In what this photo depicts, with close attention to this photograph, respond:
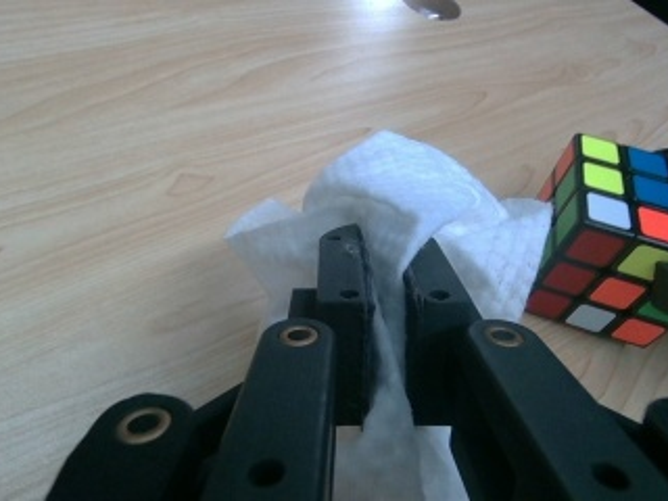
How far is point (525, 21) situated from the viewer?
369 mm

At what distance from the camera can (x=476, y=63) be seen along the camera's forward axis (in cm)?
31.2

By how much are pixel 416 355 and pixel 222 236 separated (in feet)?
0.412

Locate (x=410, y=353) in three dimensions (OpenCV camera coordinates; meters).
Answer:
(0.014, 0.018, 0.081)

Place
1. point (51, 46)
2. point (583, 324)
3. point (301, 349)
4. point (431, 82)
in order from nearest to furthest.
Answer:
point (301, 349) < point (583, 324) < point (51, 46) < point (431, 82)

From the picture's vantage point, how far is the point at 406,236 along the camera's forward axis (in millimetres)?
97

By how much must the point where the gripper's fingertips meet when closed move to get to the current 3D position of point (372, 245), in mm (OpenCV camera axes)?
(-1, -9, -14)

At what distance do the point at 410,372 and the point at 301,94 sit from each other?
8.00 inches

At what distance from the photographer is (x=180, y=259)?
0.576ft

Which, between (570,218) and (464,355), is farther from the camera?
(570,218)

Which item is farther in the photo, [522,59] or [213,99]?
[522,59]

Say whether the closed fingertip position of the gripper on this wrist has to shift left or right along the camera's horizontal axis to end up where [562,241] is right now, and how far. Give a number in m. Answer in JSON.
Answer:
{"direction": "right", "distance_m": 0.074}

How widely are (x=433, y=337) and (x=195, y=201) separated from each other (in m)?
0.143

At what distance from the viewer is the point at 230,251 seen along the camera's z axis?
18.3cm

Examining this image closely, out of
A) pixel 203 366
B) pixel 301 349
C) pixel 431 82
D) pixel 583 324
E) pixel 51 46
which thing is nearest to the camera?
pixel 301 349

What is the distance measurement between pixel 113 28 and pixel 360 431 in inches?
10.19

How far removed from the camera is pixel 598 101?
321 mm

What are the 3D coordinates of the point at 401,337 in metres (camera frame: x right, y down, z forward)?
(0.013, 0.016, 0.086)

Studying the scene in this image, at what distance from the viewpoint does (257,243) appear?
13.3 cm

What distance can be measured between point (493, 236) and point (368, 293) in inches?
1.78

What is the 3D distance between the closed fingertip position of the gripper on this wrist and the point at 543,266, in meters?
0.093

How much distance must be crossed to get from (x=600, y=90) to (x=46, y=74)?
1.160 feet

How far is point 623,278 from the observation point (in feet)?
0.539

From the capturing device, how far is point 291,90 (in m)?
0.251

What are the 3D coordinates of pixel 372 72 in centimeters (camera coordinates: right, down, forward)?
(2.4, -11.0, 27.9)

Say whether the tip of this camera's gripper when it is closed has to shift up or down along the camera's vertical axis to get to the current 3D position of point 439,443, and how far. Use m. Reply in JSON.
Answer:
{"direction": "down", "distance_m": 0.028}
